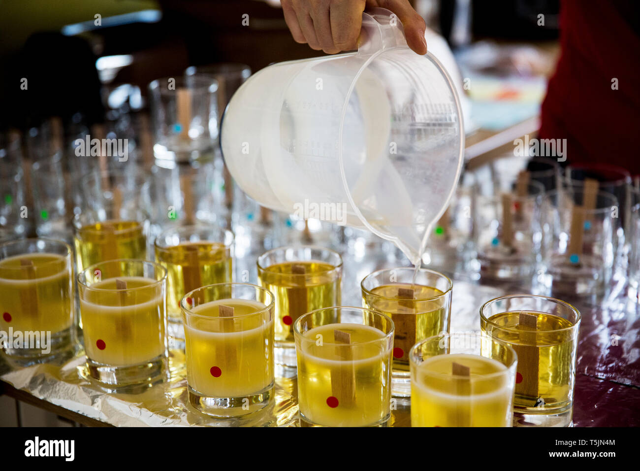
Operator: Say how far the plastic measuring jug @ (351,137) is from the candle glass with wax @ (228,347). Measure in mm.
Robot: Somewhere around 230 millimeters.
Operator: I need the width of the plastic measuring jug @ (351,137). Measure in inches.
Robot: It's about 6.7 inches across.
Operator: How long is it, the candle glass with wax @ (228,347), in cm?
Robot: around 9.8 centimeters
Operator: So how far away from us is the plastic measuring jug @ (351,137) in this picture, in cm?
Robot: The plastic measuring jug @ (351,137) sits about 98.2 centimeters away.
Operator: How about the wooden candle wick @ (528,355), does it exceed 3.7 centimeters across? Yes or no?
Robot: no
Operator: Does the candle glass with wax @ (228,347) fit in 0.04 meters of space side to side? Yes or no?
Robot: no
